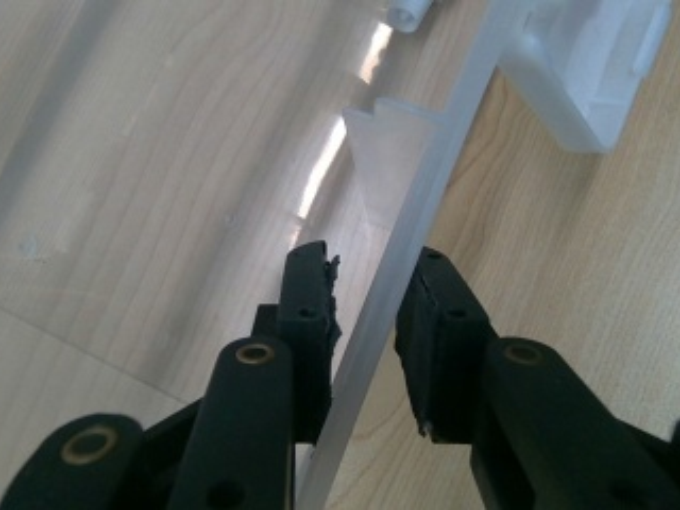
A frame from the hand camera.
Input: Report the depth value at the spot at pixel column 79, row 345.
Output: 7.1 in.
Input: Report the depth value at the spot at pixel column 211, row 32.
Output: 7.8 in.
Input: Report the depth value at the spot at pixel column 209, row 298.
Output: 7.0 in.
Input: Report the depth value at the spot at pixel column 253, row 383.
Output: 2.6 in.
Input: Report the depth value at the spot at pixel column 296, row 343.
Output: 3.1 in.
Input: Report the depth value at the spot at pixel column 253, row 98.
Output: 7.5 in.
